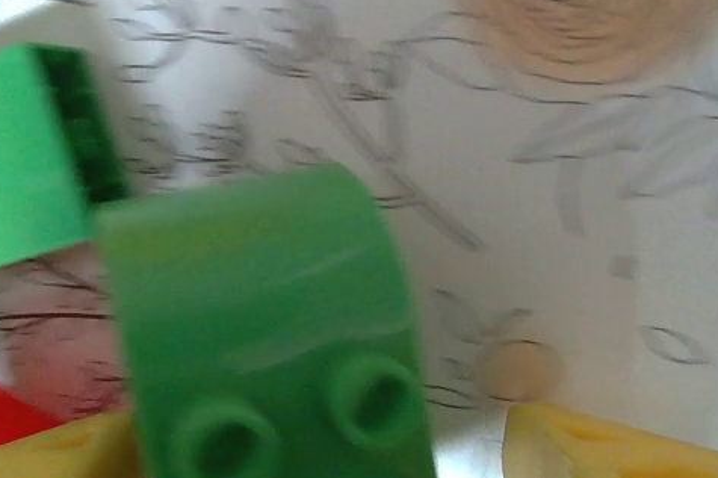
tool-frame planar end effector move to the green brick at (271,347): 0.7 centimeters left; 2.8 centimeters up
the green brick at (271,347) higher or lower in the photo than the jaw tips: higher
